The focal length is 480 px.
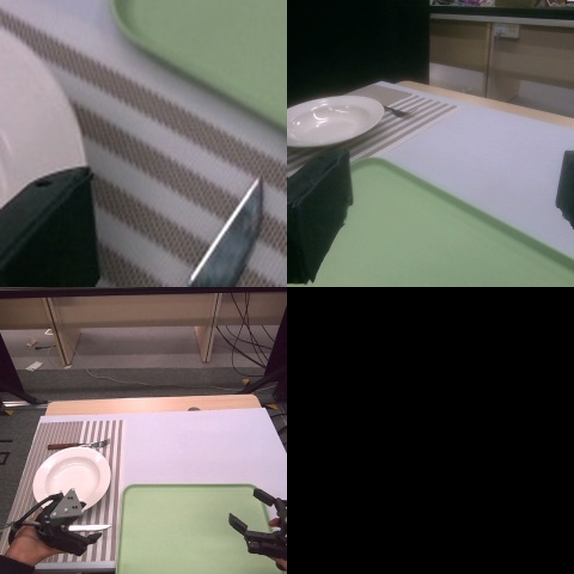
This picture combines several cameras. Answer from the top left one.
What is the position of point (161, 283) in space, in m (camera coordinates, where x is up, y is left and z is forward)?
(-0.056, -0.008, 0.194)

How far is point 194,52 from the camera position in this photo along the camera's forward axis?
23.5cm

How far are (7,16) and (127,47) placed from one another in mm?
73

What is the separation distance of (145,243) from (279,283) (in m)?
0.057

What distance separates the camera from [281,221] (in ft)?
0.632

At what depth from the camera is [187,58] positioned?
23.4 centimetres

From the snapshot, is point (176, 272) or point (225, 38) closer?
point (176, 272)

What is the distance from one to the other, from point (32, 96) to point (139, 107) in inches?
1.84

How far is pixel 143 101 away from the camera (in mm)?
231

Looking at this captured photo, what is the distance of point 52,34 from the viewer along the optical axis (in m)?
0.263

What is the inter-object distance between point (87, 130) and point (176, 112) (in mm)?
42

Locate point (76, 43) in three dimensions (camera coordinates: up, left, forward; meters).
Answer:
(0.050, 0.032, 0.256)

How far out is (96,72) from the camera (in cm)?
24.4

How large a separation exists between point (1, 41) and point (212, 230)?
0.121m

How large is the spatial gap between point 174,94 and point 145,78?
0.66 inches

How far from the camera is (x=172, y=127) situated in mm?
221

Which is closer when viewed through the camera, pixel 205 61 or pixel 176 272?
pixel 176 272

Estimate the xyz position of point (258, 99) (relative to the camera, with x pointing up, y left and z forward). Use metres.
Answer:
(0.020, -0.053, 0.216)

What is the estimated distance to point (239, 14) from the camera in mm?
238

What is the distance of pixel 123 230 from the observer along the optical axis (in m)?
0.207
